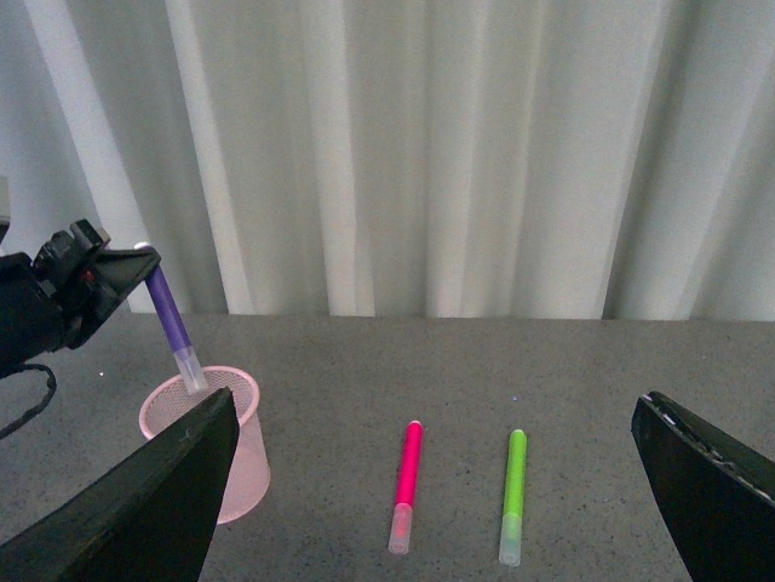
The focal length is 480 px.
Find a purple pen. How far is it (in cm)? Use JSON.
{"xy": [187, 360], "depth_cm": 35.2}
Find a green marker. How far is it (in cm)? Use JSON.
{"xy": [510, 554], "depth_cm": 35.7}
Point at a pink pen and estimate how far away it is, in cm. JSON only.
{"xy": [413, 445], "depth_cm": 43.9}
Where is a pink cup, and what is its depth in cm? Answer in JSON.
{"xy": [167, 403], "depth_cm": 35.9}
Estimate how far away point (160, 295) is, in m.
0.335
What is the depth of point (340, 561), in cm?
36.2
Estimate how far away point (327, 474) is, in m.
0.432
